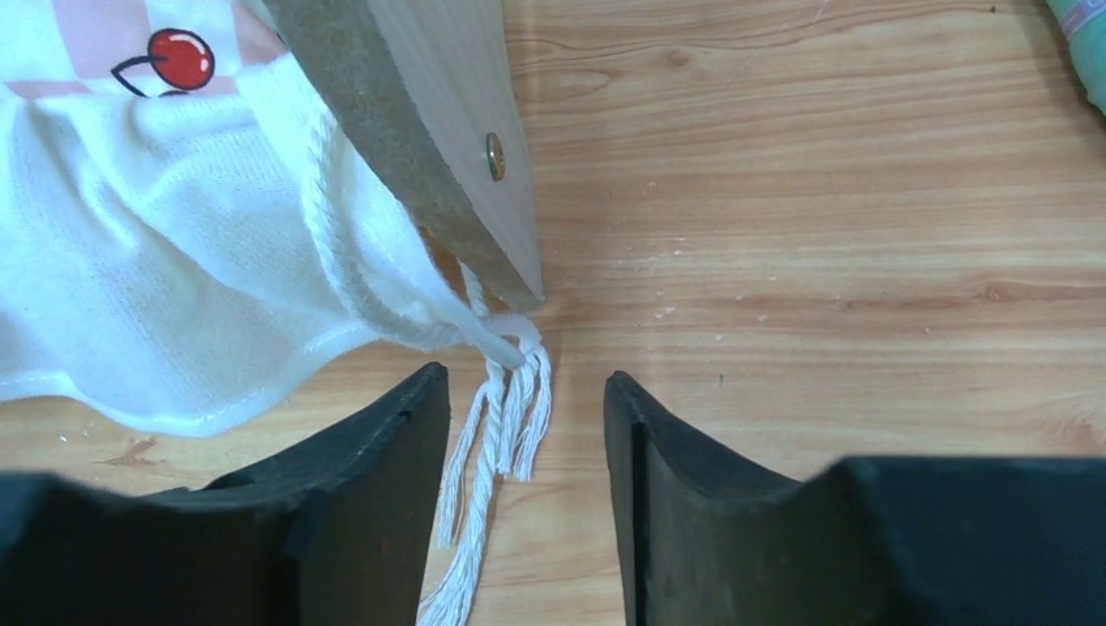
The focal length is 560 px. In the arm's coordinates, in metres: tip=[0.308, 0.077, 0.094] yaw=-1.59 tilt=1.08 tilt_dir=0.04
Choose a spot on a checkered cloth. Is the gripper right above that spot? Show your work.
Checkered cloth: at (151, 48)
Going straight down, the gripper lands at: (555, 392)
Error right in the image ≈ -0.073 m
Error up in the image ≈ 0.068 m
Image right, in the arm's axes = (cos(yaw), sin(yaw)) = (cos(-1.59), sin(-1.59)) = (-0.019, -1.000)
Image up, in the arm's axes = (-sin(yaw), cos(yaw)) = (1.000, -0.019)
Move = error right * image right + error up * image up = -0.073 * (-0.019, -1.000) + 0.068 * (1.000, -0.019) = (0.069, 0.072) m
Goal = tip + move = (0.308, 0.077) + (0.069, 0.072) = (0.377, 0.149) m
Distance to move = sqrt(0.069^2 + 0.072^2) = 0.100 m
Lined up (within 0.02 m)? 0.100 >= 0.02, so no
